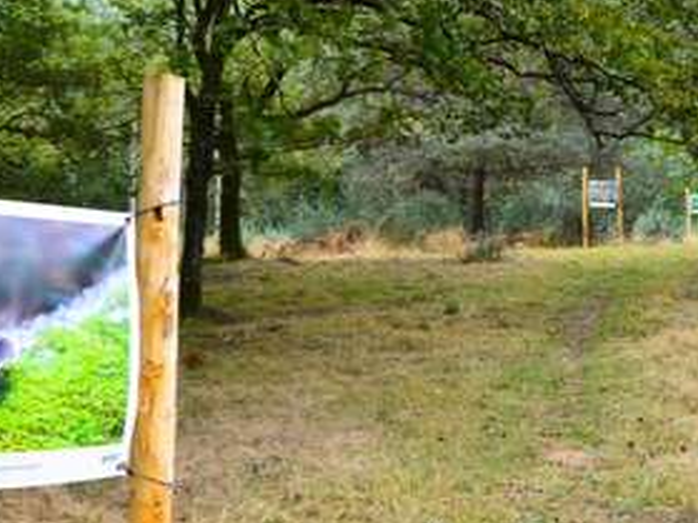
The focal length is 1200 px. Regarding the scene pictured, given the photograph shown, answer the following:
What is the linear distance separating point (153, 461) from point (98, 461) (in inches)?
8.2

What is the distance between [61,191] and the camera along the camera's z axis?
13.6 m

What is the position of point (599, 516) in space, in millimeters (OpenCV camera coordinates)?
(1250, 1273, 6045)

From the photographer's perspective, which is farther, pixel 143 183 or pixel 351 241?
pixel 351 241

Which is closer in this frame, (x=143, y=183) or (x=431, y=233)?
(x=143, y=183)

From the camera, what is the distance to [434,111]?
14647 millimetres

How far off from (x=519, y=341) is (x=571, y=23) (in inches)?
144

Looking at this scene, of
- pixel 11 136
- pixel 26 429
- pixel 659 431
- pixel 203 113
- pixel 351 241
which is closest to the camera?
pixel 26 429

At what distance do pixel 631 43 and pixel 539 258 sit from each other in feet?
34.8

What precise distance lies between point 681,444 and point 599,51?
3.10 meters

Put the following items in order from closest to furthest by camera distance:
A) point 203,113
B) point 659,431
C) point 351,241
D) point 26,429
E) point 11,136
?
1. point 26,429
2. point 659,431
3. point 203,113
4. point 11,136
5. point 351,241

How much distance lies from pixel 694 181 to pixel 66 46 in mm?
18554

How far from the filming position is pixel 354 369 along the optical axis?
1003 cm

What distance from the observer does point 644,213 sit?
27.0 meters

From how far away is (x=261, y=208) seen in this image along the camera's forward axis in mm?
29027

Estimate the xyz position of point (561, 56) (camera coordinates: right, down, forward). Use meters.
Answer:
(1.61, -1.56, 9.07)

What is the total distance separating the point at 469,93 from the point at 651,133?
169 centimetres

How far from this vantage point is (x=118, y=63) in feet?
45.7

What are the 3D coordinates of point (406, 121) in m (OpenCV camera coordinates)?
(0.72, -1.74, 14.90)

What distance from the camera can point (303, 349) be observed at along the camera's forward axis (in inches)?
430

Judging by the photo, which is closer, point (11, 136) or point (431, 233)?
point (11, 136)

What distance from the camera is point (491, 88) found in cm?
953

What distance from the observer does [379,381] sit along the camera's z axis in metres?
9.53
